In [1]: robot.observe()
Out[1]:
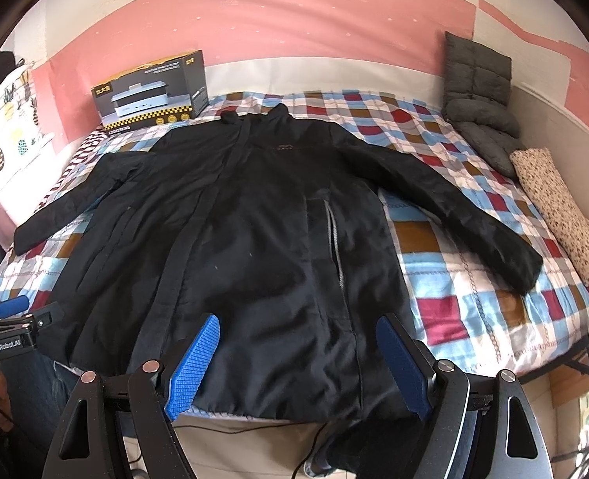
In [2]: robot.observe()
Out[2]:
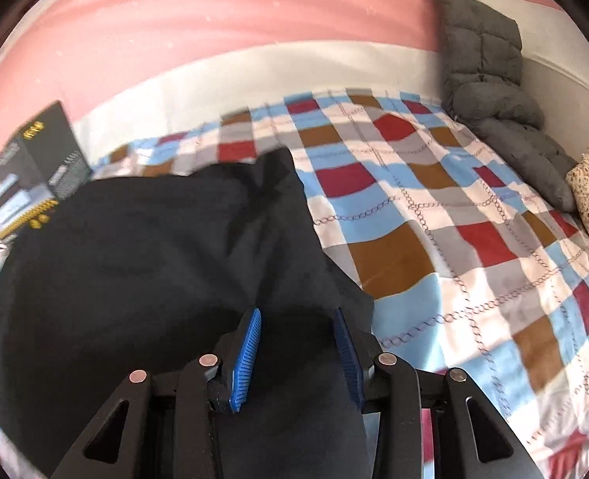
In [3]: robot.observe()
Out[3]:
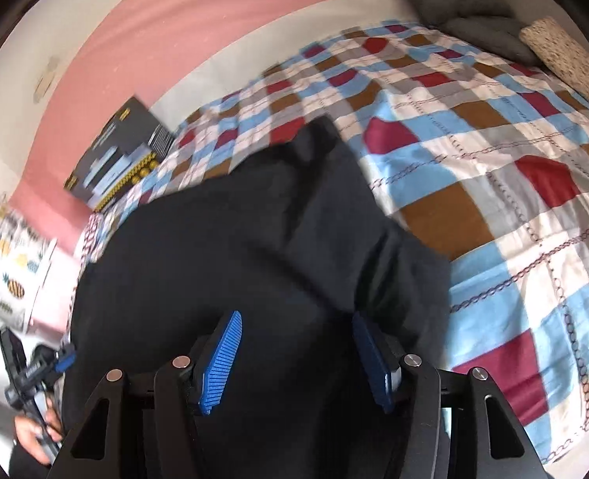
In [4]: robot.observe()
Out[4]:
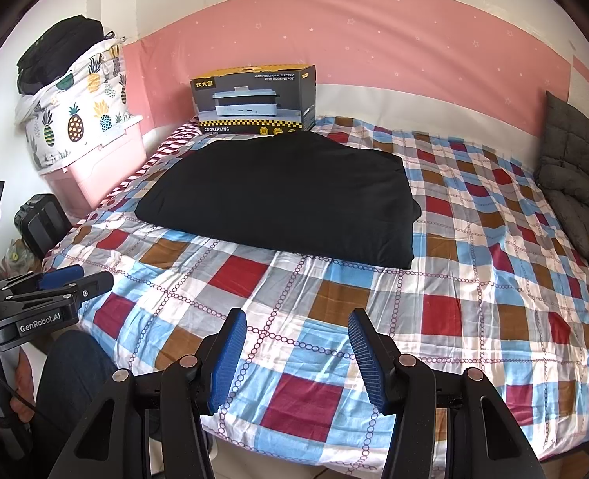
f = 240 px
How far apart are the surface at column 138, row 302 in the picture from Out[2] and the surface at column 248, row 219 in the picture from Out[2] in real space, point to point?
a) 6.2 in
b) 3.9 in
b
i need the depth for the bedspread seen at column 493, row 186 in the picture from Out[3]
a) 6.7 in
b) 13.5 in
a
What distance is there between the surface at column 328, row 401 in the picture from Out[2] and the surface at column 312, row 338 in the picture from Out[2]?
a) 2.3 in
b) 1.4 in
b
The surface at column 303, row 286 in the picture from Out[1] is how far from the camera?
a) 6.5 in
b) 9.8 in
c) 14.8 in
b
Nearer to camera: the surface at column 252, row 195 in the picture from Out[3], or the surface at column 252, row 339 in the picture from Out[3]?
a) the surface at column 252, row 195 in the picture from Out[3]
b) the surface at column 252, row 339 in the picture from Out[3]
b
